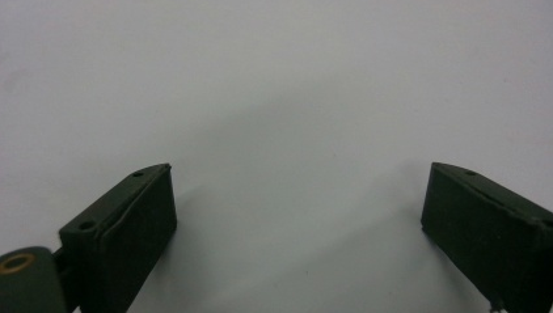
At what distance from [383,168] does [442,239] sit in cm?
4.0

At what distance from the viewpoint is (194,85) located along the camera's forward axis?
14.1cm

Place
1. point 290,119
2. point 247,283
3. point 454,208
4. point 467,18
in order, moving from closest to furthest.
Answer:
point 454,208 < point 247,283 < point 290,119 < point 467,18

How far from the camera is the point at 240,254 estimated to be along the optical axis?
0.111 metres

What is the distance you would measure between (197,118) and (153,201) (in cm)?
6.0

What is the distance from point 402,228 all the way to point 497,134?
0.214 feet

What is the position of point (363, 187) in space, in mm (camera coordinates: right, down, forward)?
(37, 13, 121)

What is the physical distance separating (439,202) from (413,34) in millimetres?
112

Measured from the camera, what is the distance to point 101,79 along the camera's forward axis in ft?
0.466

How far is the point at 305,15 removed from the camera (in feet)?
0.539

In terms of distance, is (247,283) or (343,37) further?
(343,37)

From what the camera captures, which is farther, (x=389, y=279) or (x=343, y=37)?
(x=343, y=37)

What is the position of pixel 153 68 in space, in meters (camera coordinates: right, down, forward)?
(-0.063, -0.045, 0.145)

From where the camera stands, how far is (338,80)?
0.141 metres

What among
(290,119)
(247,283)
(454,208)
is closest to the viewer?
(454,208)

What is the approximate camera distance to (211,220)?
0.382 feet

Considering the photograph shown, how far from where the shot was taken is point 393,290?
0.350 feet

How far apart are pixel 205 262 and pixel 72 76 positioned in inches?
4.55

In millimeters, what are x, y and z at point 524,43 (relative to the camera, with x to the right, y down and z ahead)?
(138, -62, 156)

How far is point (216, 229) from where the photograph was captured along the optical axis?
115mm

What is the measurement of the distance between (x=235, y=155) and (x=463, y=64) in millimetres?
129

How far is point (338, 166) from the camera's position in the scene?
125 mm
